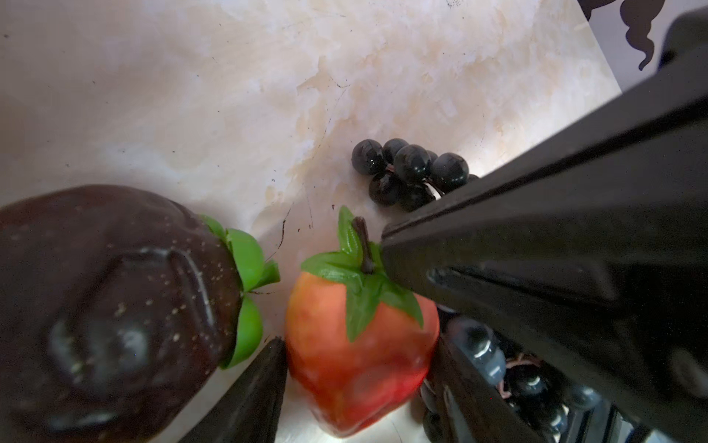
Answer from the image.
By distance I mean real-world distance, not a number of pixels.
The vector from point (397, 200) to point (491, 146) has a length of 12.0 centimeters.
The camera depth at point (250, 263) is 8.0 centimeters.
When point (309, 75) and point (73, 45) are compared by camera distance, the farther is point (309, 75).
